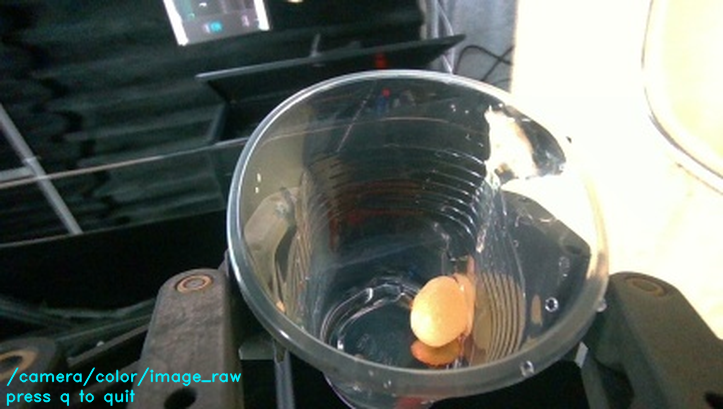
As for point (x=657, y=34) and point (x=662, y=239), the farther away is point (x=662, y=239).
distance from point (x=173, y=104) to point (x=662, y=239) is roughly 6.9 feet
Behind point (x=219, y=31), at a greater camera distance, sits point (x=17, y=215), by 1.0 feet.
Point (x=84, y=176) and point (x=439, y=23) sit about 6.7 feet from each other.
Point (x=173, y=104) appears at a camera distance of 6.3 feet.
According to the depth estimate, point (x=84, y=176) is 6.5 feet from the camera.
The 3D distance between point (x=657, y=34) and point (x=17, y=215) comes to 8.9 feet.
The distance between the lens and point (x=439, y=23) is 6.0 feet.
